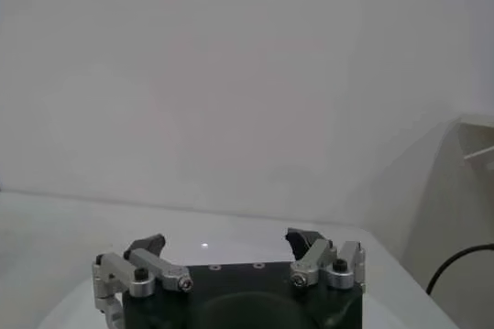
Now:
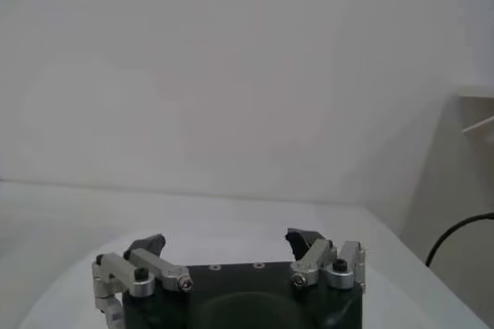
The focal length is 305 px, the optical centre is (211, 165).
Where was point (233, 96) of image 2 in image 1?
[237, 116]
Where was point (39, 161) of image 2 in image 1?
[41, 173]
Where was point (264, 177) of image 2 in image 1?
[265, 197]
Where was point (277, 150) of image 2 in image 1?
[279, 171]
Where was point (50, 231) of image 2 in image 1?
[50, 247]
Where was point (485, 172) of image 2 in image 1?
[486, 200]
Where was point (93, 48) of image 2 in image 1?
[100, 64]
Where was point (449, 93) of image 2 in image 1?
[452, 120]
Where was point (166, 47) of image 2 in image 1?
[172, 65]
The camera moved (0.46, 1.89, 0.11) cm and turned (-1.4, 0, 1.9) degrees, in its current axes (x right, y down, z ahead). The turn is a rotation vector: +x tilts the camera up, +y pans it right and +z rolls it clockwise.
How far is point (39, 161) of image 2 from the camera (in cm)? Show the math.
In image 1: (41, 173)
Lens distortion: small
Without the rotation = (41, 173) rotated by (1.4, 0, -1.9) degrees = (41, 171)
Disparity in y = 171 − 161 = 10 px
Pixels from centre = 171 − 165 = 6 px
Depth = (focal length × move down − pixels from centre × move ahead) / disparity = (305 × 1.89 − 6 × 0.11) / 10 = (576.45 − 0.66) / 10 = 575.79 / 10 = 57.6 cm
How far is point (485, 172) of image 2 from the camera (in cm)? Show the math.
In image 1: (486, 200)
Lens distortion: small
Without the rotation = (486, 200) rotated by (1.4, 0, -1.9) degrees = (486, 183)
Disparity in y = 183 − 172 = 11 px
Pixels from centre = 183 − 165 = 18 px
Depth = (focal length × move down − pixels from centre × move ahead) / disparity = (305 × 1.89 − 18 × 0.11) / 11 = (576.45 − 1.98) / 11 = 574.47 / 11 = 52.2 cm
